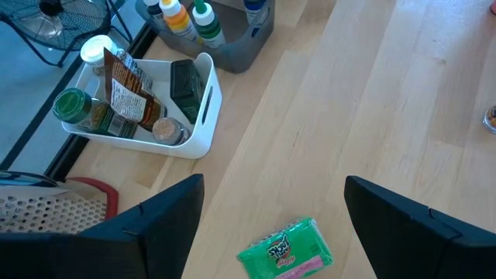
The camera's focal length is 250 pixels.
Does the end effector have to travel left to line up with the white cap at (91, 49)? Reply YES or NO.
YES
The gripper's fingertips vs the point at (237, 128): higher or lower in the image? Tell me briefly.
The gripper's fingertips are lower in the image.
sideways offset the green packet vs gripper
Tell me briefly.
Just about 0.034 meters right.
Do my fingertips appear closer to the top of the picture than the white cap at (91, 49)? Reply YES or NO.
NO.
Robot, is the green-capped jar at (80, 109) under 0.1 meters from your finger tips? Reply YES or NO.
NO
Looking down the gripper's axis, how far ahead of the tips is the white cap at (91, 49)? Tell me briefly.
Roughly 0.248 meters ahead of the tips.
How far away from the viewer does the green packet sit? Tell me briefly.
0.279 meters, roughly.
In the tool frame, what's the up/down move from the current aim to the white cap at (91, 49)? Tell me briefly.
0.058 meters up in the wrist view.
